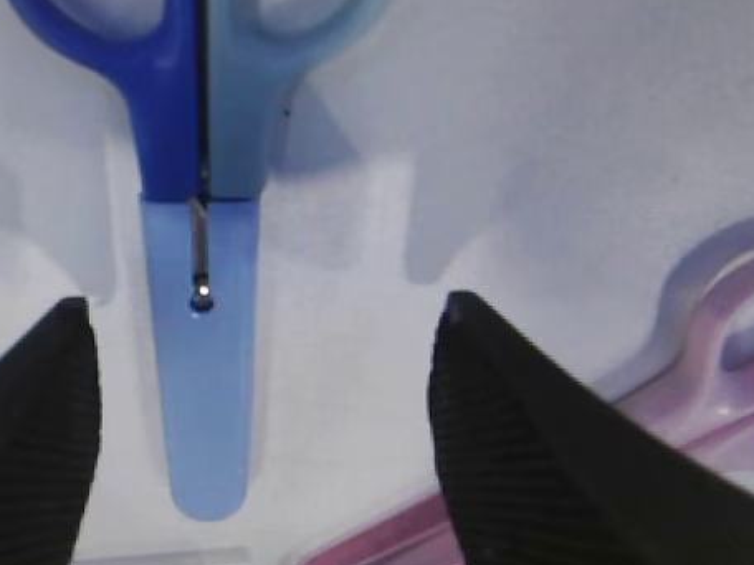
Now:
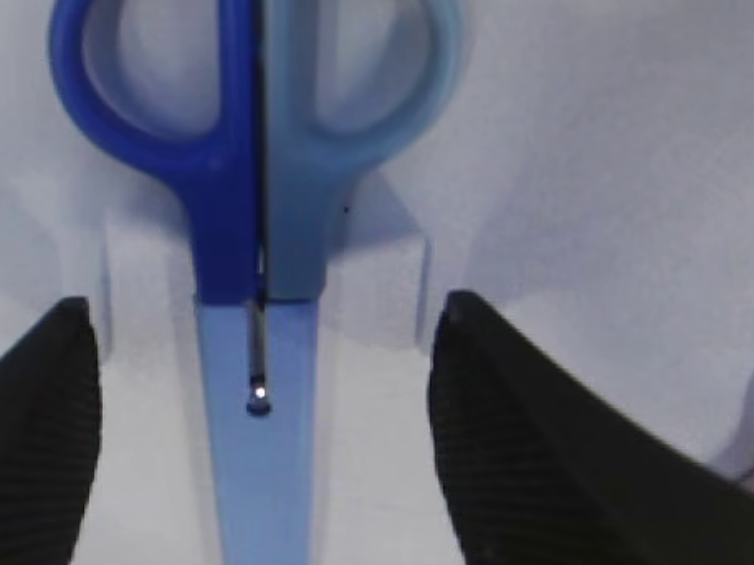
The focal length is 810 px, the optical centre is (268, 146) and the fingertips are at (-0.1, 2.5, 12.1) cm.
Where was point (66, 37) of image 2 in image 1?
out of view
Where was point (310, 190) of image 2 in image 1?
[251, 92]
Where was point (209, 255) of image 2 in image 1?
[153, 152]
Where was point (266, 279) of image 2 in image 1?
[209, 178]
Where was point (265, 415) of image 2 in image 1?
[208, 311]
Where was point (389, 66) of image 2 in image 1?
out of view
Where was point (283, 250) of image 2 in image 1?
[225, 149]
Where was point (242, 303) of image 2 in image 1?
[185, 200]
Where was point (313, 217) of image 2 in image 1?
[254, 117]
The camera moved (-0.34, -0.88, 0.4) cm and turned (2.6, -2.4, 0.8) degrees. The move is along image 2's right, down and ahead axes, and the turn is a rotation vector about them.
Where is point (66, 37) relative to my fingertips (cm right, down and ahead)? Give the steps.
Match in image 1: out of view, so can't triangulate
Depth ≈ 10.3 cm
Right of the camera = (x − centre x) × depth ÷ focal length = (66 − 268) × 10.3 ÷ 810 = -2.6 cm
Down from the camera = (y − centre y) × depth ÷ focal length = (37 − 146) × 10.3 ÷ 810 = -1.4 cm
Offset = (right, down, depth) − fingertips = (-2.6, -1.4, 10.3) − (-0.1, 2.5, 12.1) = (-2.5, -3.9, -1.8) cm
Between the fingers? no
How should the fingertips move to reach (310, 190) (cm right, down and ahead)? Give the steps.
Match in image 1: (251, 92)
Lens distortion: small
Corrected for the turn = (251, 92) rotated by (-2.6, 2.4, -0.8) degrees = (284, 129)
Shift in y = 129 − 190 = -61 px
Pixels from centre = 129 − 146 = -17 px
Depth = (focal length × move down − pixels from centre × move ahead) ÷ shift = (810 × (-0.88) − (-17) × 0.4) ÷ (-61) = (-712.8 − (-6.8)) ÷ (-61) = -706 ÷ (-61) = 11.6 cm
Right of the camera = (x − centre x) × depth ÷ focal length = (310 − 268) × 11.6 ÷ 810 = 0.6 cm
Down from the camera = (y − centre y) × depth ÷ focal length = (190 − 146) × 11.6 ÷ 810 = 0.6 cm
Offset = (right, down, depth) − fingertips = (0.6, 0.6, 11.6) − (-0.1, 2.5, 12.1) = (0.7, -1.9, -0.5) cm
Between the fingers? no
